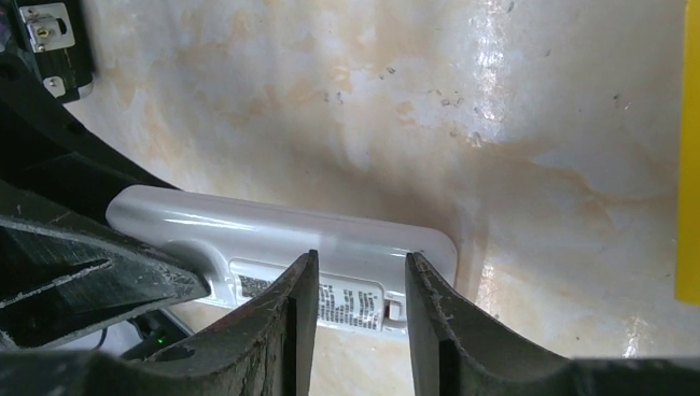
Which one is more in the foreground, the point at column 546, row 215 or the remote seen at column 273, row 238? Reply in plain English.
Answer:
The point at column 546, row 215 is nearer.
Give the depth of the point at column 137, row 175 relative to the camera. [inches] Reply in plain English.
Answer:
Somewhere near 7.5 inches.
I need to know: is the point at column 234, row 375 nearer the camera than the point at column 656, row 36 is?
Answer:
yes
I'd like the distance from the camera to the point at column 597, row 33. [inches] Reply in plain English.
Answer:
The point at column 597, row 33 sits about 4.0 inches away.
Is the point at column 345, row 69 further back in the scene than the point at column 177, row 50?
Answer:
no
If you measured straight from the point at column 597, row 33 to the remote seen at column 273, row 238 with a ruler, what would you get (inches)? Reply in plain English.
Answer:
Estimated: 4.4 inches.
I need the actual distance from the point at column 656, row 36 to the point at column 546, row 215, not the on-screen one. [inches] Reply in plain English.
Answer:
approx 2.1 inches
